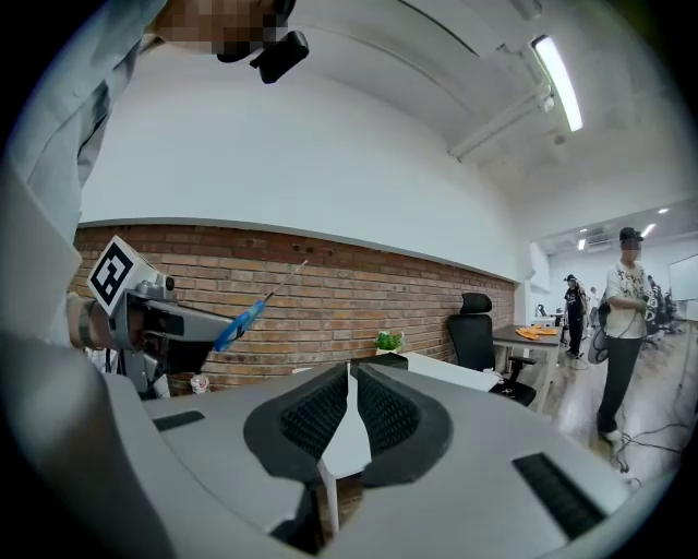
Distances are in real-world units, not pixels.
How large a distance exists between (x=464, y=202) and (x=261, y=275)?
191.4 centimetres

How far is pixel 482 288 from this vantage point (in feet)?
5.304

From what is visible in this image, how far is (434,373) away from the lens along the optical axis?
0.710 metres

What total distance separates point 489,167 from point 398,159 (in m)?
2.015

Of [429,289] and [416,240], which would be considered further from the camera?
[429,289]

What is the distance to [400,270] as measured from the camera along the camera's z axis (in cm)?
114.5

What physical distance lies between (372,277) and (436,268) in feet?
2.130

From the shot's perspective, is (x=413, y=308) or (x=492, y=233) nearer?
(x=413, y=308)

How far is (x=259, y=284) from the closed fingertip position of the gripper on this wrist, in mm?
827

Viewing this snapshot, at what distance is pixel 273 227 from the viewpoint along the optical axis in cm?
73.7

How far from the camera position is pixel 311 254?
909 mm

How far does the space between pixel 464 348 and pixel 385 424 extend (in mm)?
1475

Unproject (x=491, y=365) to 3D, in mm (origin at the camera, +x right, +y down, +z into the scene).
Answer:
(1228, 739, 1099)

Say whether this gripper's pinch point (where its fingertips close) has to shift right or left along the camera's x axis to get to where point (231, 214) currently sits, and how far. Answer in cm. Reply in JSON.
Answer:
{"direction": "left", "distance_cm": 54.8}

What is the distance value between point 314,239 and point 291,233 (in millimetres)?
154

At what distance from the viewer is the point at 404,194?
1.060 meters

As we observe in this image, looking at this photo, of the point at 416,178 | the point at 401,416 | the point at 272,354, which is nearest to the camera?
the point at 401,416

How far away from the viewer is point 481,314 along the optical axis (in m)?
1.275

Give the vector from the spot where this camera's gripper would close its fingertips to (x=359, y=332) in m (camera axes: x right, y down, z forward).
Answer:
(0.051, 0.256, 0.862)

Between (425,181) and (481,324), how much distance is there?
4.421 ft

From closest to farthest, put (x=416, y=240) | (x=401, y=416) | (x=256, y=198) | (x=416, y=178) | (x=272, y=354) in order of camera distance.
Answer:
(x=401, y=416) < (x=256, y=198) < (x=272, y=354) < (x=416, y=240) < (x=416, y=178)

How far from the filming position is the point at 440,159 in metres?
1.374

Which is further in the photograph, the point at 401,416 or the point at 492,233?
the point at 492,233

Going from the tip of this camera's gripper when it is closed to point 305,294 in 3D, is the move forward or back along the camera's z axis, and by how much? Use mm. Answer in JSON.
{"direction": "forward", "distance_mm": 767}

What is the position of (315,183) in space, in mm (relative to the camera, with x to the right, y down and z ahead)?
(-199, -532, 809)

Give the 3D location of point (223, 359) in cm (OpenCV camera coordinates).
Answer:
(-65.5, 39.7, 66.1)

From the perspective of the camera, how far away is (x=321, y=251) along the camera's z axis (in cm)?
93.3
